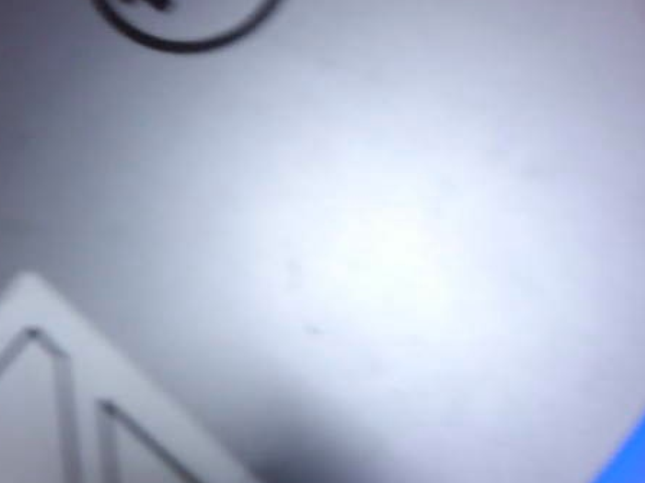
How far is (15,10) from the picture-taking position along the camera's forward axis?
0.483 feet

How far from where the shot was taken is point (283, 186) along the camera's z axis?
0.146 m

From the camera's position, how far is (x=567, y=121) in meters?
0.150

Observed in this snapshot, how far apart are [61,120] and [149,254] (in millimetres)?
36

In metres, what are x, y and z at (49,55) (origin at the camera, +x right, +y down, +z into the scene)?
(-0.061, -0.042, 0.147)

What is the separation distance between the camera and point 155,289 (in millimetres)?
144

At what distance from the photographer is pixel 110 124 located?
146 millimetres

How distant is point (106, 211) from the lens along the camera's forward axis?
14.5 centimetres

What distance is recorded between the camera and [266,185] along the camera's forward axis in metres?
0.146

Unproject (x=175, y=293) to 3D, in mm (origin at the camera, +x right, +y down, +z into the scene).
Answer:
(-33, 12, 144)

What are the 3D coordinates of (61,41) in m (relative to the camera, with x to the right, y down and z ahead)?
(-0.059, -0.045, 0.148)

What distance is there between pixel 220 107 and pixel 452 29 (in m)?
0.054

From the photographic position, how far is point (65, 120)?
0.146 metres

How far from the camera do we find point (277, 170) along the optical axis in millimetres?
146
